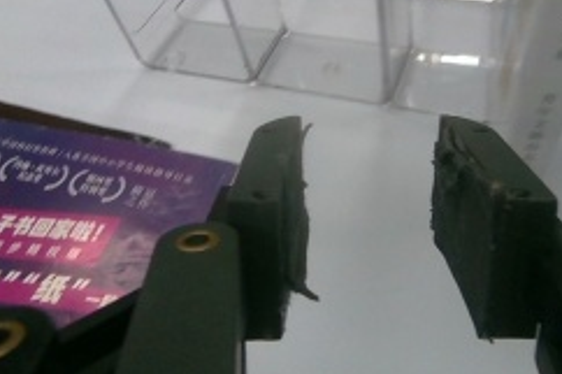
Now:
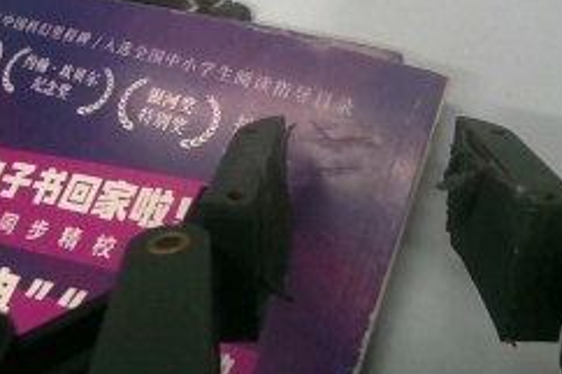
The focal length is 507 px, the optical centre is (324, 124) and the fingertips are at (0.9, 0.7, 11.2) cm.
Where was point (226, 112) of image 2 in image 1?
[129, 184]
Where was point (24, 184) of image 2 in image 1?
[8, 226]
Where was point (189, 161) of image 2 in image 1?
[107, 209]
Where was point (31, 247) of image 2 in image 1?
[10, 257]
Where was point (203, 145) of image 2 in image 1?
[113, 201]
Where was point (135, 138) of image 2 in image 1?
[78, 199]
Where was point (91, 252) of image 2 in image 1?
[45, 255]
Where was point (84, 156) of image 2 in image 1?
[46, 210]
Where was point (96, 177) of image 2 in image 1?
[52, 219]
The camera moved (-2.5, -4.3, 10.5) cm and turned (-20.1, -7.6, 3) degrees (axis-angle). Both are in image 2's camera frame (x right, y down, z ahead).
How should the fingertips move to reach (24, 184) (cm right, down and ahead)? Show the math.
Match in image 1: (8, 226)
Lens distortion: small
Without the rotation = (8, 226) rotated by (20.1, 7.6, -3) degrees = (99, 59)
Parallax in y = 59 - 184 = -125 px
Pixels from centre = 59 - 124 = -65 px
Depth = (focal length × move down - pixels from centre × move ahead) / parallax = (507 × (-4.3) - (-65) × 10.5) / (-125) = (-2180.1 - (-682.5)) / (-125) = -1497.6 / (-125) = 12.0 cm
Right of the camera = (x - centre x) × depth / focal length = (24 - 324) × 12.0 / 507 = -7.1 cm
Down from the camera = (y - centre y) × depth / focal length = (184 - 124) × 12.0 / 507 = 1.4 cm
Offset = (right, down, depth) - fingertips = (-7.1, 1.4, 12.0) - (0.9, 0.7, 11.2) = (-8.0, 0.7, 0.8) cm
If I closed now, would that point be between the fingertips? no
